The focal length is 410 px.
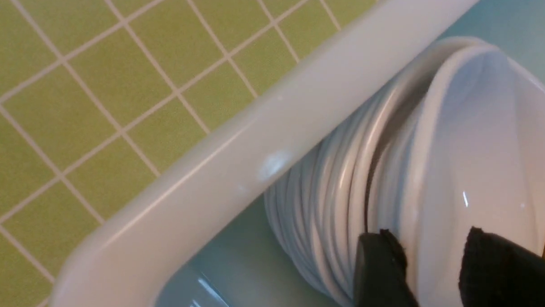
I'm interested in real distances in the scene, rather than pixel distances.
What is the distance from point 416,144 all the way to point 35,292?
20.3 cm

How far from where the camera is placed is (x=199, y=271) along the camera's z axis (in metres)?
0.246

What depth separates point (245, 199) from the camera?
0.358 ft

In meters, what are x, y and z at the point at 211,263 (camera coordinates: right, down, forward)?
(-0.038, 0.068, 0.249)

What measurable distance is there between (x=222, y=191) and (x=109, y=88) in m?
0.153

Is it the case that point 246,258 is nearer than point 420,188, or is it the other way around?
point 420,188

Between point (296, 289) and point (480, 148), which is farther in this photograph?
point (296, 289)

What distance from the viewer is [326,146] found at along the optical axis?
6.13 inches

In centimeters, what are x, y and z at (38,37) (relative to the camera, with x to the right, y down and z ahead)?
(-12.3, -6.1, 21.9)

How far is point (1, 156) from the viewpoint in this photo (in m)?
0.210

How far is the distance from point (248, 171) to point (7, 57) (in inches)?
6.89

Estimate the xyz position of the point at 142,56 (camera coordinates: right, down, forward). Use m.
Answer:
(-0.075, -0.056, 0.237)

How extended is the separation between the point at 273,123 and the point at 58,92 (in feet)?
0.526

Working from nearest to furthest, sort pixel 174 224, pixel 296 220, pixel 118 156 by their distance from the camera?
pixel 174 224 → pixel 296 220 → pixel 118 156

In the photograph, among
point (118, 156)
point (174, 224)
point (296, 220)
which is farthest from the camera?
point (118, 156)

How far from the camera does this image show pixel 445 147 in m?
0.186

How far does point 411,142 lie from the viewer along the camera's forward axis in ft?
0.438

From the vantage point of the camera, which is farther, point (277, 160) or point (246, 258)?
point (246, 258)

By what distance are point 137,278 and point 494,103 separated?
0.166 meters

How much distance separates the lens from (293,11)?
271 millimetres

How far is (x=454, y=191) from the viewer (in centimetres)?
19.0

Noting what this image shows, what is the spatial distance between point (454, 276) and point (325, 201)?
0.261ft

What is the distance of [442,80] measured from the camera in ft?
0.443
